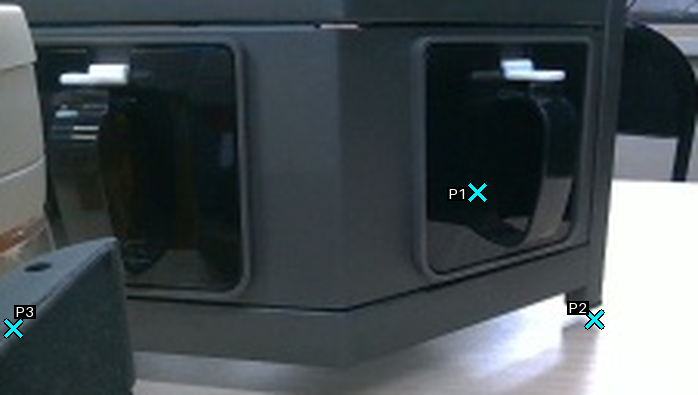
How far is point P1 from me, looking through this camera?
0.222 m

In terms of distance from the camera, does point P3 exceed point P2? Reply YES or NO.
NO

